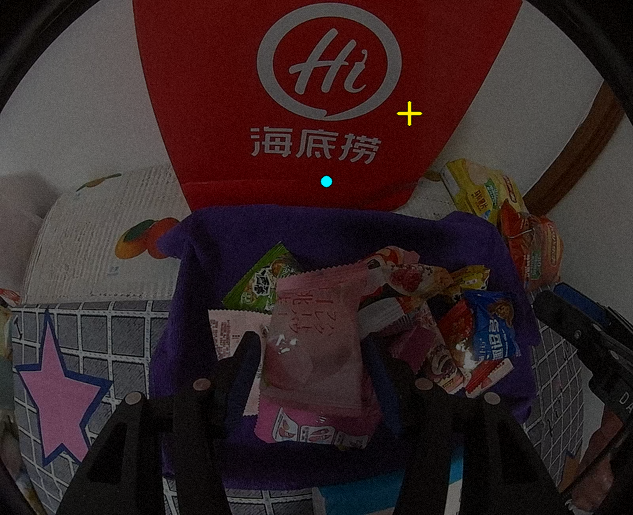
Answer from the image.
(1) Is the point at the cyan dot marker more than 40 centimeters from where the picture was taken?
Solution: No.
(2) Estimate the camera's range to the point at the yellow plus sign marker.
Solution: 13.1 centimeters.
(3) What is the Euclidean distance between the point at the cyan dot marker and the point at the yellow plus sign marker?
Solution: 9.0 centimeters.
